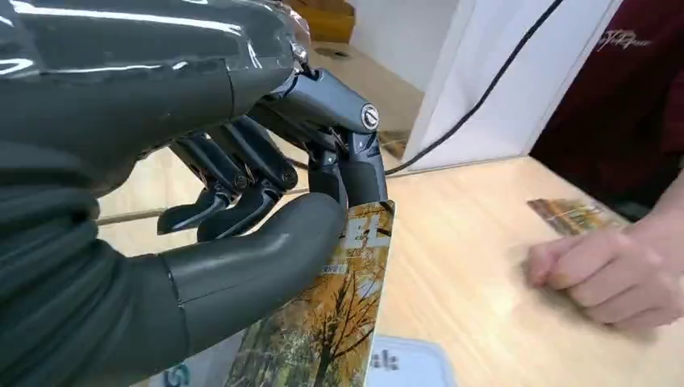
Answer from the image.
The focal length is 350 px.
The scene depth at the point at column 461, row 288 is 23.3 centimetres.
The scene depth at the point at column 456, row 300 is 22.4 centimetres.
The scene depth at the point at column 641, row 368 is 20.6 centimetres.
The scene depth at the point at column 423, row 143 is 32.3 centimetres.
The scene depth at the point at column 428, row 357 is 15.6 centimetres.
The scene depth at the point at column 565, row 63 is 35.3 centimetres.
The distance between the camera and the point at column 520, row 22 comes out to 28.7 centimetres.
